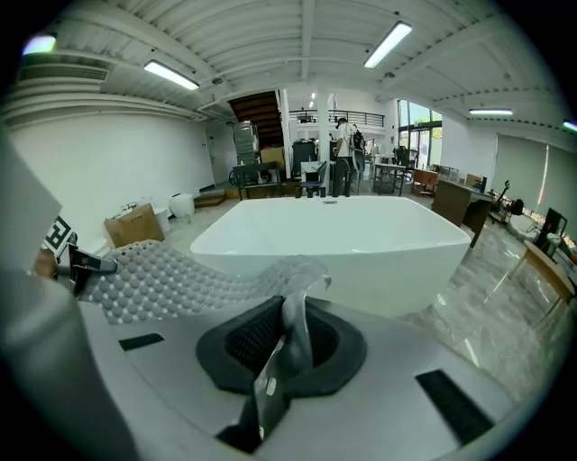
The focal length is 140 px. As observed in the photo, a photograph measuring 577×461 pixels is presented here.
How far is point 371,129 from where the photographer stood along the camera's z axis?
4449 mm

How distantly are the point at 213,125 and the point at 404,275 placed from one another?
230.86 inches

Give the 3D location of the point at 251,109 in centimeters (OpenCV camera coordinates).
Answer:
(-100.1, -336.6, 306.4)

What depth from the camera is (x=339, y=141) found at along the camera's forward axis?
2213 mm

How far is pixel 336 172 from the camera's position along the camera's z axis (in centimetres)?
252.0

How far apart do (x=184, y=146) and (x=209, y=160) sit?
117.1 cm

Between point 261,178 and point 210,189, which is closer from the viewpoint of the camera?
point 261,178

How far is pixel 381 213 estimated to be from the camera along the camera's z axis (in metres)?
0.881

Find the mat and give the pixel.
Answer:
[180, 277]

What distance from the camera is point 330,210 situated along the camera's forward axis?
0.959 metres

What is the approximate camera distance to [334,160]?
273.2cm

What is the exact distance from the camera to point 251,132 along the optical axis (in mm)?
2931

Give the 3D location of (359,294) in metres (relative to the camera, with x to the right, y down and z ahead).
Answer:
(0.325, 0.301, 0.528)

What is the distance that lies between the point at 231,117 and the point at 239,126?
1.563 metres

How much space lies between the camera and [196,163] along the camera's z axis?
3.333 metres

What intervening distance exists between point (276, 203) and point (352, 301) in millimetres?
822
